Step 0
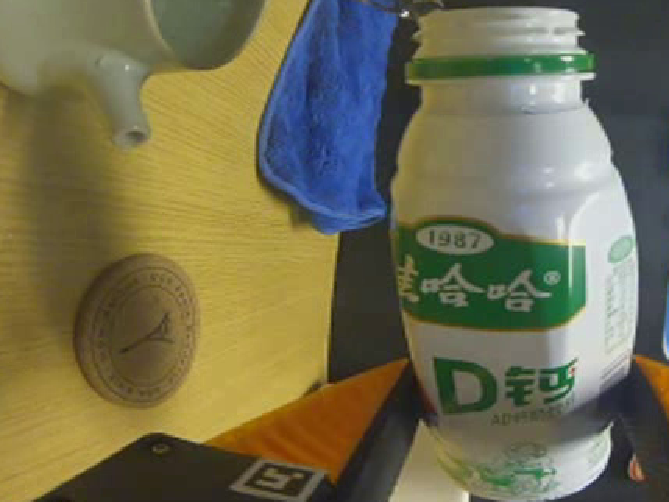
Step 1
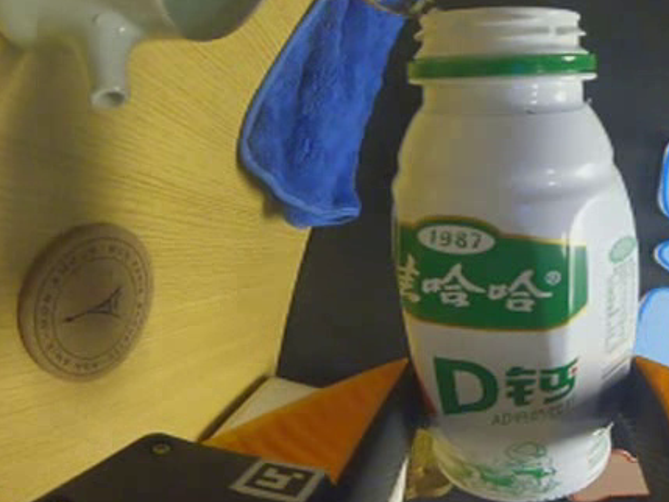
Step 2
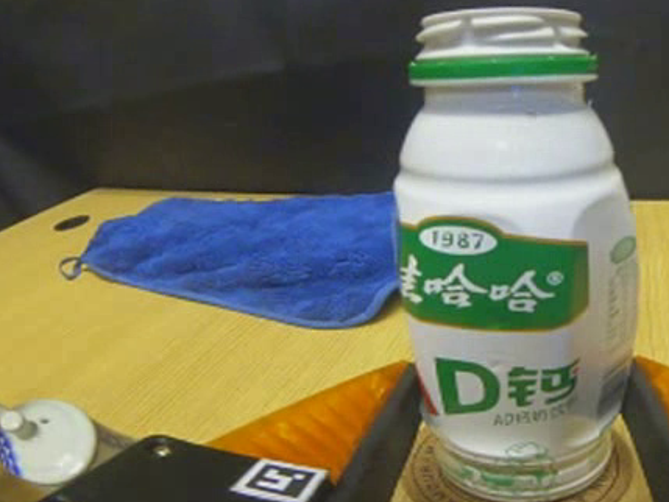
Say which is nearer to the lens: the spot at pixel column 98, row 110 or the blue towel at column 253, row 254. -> the blue towel at column 253, row 254
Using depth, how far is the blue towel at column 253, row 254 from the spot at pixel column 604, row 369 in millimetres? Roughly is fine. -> 289mm
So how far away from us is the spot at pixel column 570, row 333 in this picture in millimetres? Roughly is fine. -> 93mm
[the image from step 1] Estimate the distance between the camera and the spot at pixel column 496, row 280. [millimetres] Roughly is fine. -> 93mm
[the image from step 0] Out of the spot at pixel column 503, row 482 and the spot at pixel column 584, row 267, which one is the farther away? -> the spot at pixel column 503, row 482
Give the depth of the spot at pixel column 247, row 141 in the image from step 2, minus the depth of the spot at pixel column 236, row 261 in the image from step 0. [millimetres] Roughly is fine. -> 225mm
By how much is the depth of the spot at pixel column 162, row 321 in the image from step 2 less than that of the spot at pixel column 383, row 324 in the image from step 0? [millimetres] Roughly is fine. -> 149mm
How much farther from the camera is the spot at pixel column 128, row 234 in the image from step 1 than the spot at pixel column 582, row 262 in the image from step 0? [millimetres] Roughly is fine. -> 146mm
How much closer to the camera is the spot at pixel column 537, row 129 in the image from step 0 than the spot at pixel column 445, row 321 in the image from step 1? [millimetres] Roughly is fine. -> 26mm
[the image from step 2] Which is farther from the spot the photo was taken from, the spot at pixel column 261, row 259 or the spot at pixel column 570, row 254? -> the spot at pixel column 261, row 259
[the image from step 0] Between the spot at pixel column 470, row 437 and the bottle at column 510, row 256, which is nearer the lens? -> the bottle at column 510, row 256
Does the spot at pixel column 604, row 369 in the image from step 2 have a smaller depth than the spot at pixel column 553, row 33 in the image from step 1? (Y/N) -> N
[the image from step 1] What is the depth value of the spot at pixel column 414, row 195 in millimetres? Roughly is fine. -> 99mm
